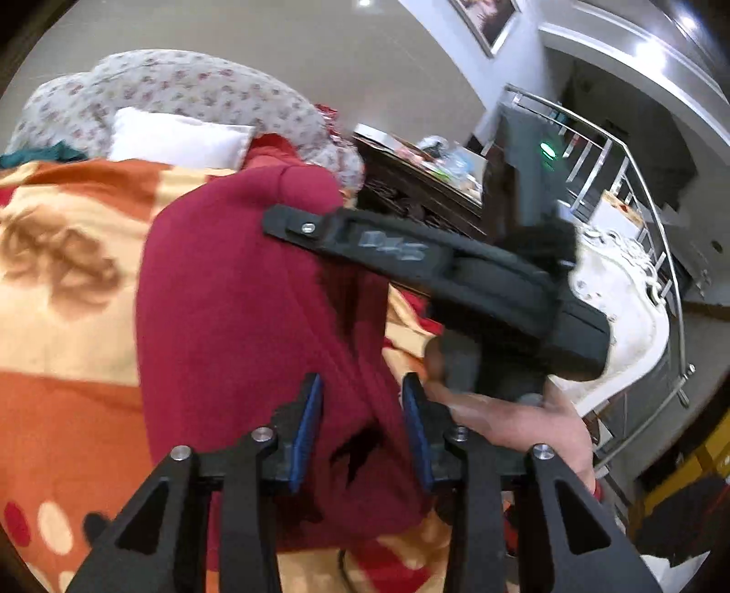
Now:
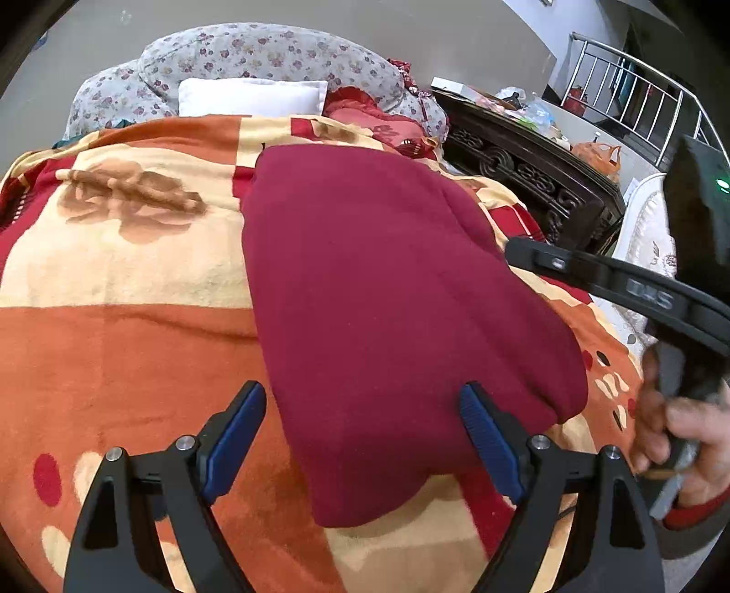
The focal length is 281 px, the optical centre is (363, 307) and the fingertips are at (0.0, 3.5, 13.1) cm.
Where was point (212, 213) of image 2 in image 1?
[126, 286]
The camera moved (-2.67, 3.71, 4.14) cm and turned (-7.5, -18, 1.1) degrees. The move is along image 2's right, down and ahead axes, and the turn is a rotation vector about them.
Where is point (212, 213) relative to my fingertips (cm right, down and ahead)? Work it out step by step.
Same point in image 1: (126, 286)
Lens distortion: too large to triangulate
Estimated depth ~ 20.6 cm
Right of the camera ~ -13.0 cm
Down from the camera ~ -8.1 cm
Offset = (right, down, depth) - fingertips = (-13.0, -8.1, 20.6) - (0.0, 3.5, 13.1) = (-13.0, -11.6, 7.5) cm
Is that point where the fingertips would close? no
